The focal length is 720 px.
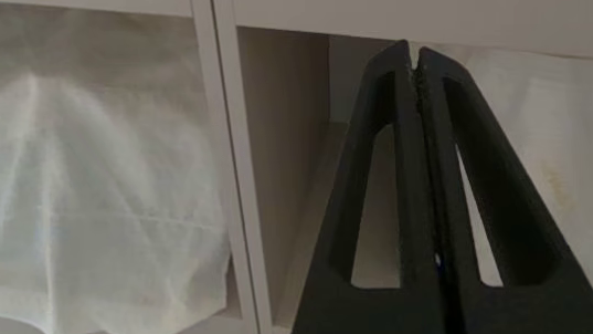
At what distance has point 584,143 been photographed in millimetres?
657

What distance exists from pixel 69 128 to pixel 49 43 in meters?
0.12

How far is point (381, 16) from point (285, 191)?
0.31 m

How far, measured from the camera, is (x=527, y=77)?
63.1 centimetres

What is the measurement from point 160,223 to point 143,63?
17.7 centimetres

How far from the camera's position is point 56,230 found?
82.3 centimetres

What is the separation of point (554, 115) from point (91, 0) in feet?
1.34

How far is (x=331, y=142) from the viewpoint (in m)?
0.99

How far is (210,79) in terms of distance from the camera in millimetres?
581

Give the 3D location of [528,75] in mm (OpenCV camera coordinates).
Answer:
(208, -82, 630)

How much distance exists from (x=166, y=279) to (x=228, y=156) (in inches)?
9.46

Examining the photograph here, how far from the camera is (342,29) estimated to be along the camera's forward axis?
1.698 feet

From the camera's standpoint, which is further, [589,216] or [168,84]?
[168,84]

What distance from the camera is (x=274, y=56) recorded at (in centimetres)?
65.9

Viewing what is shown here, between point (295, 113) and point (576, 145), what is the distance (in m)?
0.29

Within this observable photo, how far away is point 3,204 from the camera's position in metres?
0.84

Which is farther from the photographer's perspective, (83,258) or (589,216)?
(83,258)

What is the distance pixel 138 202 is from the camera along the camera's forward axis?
2.694ft

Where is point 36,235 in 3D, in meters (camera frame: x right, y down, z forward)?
(-0.282, 0.072, 0.833)

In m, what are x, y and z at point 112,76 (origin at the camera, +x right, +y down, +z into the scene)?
(-0.195, -0.099, 0.791)
